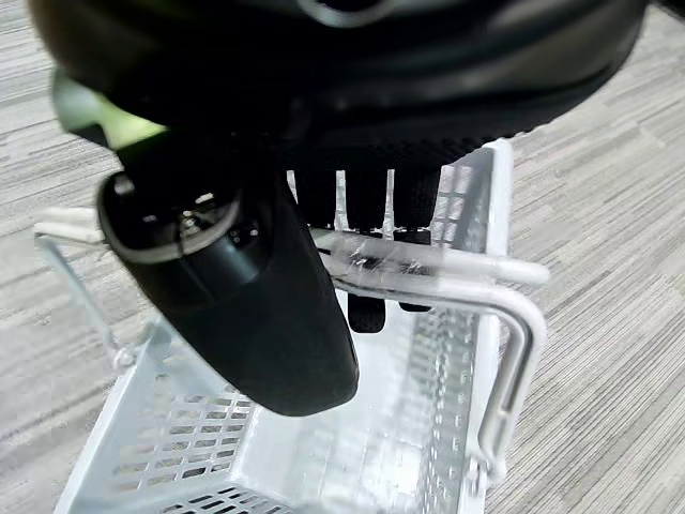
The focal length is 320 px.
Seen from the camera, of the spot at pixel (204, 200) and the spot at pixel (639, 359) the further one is the spot at pixel (639, 359).
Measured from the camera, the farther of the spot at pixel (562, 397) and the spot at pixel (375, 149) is the spot at pixel (562, 397).
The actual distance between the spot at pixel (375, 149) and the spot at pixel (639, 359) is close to 34 inches.
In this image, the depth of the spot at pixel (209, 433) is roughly 12 inches.
